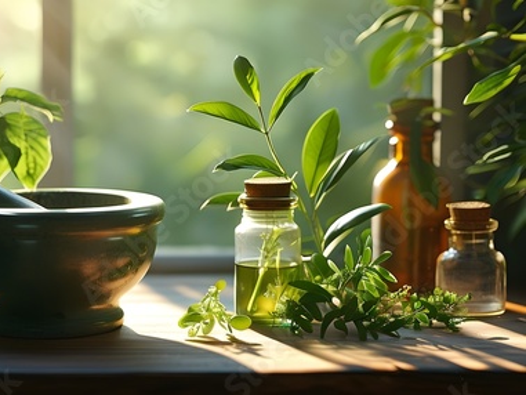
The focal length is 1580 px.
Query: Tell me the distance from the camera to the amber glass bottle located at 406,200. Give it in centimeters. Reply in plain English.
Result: Maybe 116.5 centimetres.
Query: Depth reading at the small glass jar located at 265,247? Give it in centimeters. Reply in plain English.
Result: It's about 107.7 centimetres away.
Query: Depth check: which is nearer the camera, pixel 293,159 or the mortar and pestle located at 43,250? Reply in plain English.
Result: The mortar and pestle located at 43,250 is closer to the camera.
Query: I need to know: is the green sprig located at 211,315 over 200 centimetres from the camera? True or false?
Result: False.
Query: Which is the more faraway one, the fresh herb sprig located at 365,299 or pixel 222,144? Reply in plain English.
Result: Pixel 222,144 lies farther out.
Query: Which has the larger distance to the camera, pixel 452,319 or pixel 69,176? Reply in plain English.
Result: Pixel 69,176.
